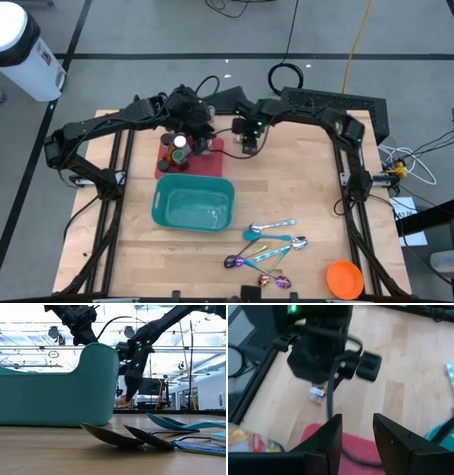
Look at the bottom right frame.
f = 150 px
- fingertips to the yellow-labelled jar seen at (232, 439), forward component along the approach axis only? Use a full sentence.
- Only counting the approach direction, the yellow-labelled jar seen at (232, 439) is forward of the fingertip plane by 5 cm.
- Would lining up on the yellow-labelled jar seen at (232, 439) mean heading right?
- No
